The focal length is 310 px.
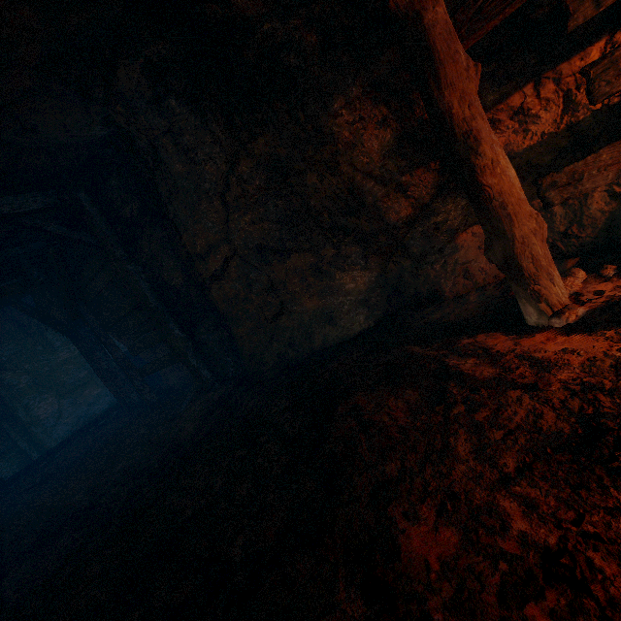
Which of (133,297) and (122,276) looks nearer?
(122,276)

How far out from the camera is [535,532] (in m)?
1.36

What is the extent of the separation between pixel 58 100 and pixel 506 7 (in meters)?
4.70

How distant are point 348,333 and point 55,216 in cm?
560

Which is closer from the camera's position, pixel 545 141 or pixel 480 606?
pixel 480 606

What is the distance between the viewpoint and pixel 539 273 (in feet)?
8.11

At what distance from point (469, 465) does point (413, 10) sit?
2919 mm

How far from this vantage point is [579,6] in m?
1.94

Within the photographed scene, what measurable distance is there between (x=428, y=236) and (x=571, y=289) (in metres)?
1.45

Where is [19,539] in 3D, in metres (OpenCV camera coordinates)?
(-4.20, 3.32, 4.49)

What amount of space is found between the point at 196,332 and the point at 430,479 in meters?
5.07

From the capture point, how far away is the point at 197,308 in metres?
5.84

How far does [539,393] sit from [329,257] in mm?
2936

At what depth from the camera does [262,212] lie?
429 centimetres

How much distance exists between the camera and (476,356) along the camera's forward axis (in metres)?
2.56

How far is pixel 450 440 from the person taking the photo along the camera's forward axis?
6.40 feet

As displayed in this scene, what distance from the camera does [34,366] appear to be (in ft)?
35.5

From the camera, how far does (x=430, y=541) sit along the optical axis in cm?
154

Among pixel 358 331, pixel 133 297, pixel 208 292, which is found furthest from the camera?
pixel 133 297

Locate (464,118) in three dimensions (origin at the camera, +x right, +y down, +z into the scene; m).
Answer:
(1.11, -1.38, 2.24)

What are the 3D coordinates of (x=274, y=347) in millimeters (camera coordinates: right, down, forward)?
(-568, 583, 4844)

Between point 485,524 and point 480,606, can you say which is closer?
point 480,606

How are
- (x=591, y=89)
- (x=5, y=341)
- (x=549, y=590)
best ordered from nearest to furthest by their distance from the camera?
(x=549, y=590), (x=591, y=89), (x=5, y=341)
